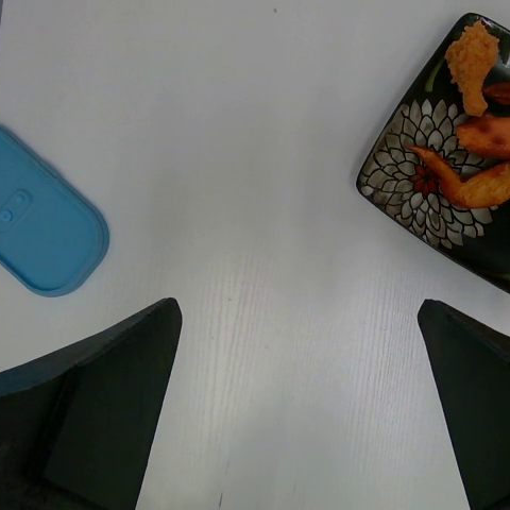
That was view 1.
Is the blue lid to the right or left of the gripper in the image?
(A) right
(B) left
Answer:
(B)
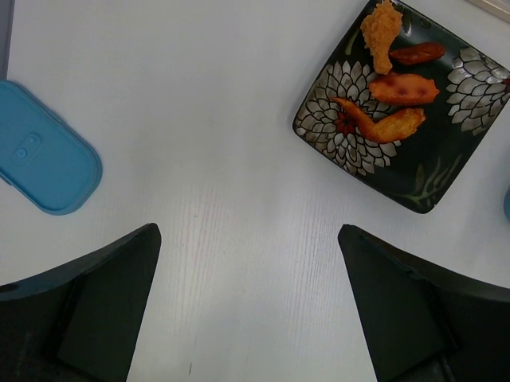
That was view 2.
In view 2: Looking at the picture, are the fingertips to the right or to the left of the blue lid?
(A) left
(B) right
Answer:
(B)
